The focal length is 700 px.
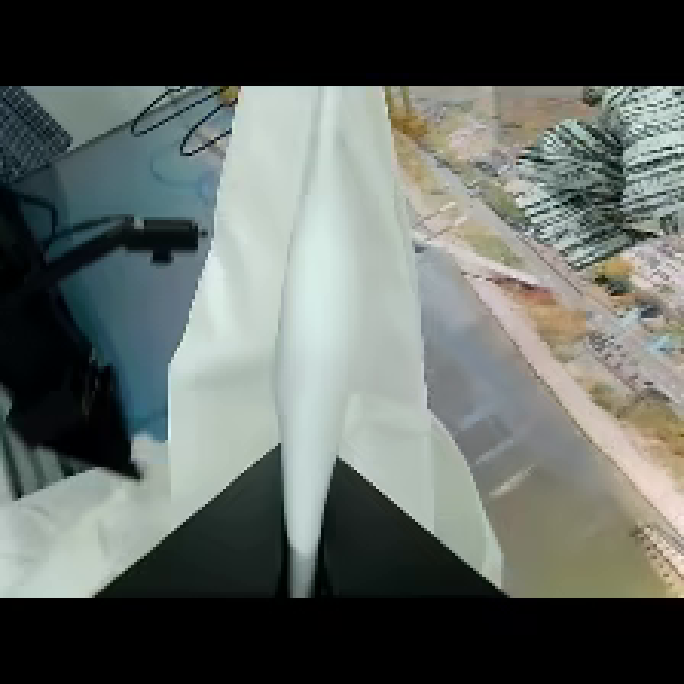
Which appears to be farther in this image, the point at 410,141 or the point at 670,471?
the point at 410,141

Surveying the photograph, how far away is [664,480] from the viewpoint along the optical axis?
0.453 metres

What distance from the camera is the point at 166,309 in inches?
28.84

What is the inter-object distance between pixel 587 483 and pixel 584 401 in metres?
0.073

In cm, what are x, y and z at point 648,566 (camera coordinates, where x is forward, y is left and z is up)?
(41.8, -20.9, -11.1)

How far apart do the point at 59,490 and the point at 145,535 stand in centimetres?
10.1

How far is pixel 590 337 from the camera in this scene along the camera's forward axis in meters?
0.555

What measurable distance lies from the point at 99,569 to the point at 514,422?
1.068 ft

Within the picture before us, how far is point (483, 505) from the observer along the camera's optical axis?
1.558ft

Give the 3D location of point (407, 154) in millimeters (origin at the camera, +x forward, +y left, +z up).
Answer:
(817, -129, 264)

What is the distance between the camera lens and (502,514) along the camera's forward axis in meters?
0.467

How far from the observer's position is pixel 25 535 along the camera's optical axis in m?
0.558

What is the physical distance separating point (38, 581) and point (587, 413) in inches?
16.68

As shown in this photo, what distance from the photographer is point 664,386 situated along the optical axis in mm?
504

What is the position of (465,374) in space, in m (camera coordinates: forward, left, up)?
(0.561, -0.135, 0.005)

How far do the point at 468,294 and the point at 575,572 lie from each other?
0.278 meters

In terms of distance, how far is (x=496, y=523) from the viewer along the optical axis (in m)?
0.464

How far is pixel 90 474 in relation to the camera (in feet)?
1.927

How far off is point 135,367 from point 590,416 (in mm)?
409

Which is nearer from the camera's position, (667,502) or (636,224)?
(667,502)

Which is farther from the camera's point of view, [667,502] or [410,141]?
[410,141]
